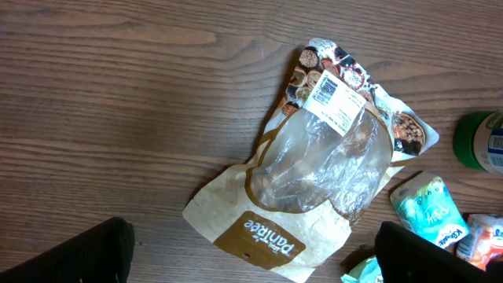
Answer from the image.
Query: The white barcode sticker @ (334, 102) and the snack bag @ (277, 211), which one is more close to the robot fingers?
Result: The snack bag.
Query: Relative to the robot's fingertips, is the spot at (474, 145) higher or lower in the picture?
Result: Higher.
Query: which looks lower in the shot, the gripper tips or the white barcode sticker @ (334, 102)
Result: The gripper tips.
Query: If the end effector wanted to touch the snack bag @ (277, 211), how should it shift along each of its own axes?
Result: 0.022 m right / 0.080 m down / 0.104 m forward.
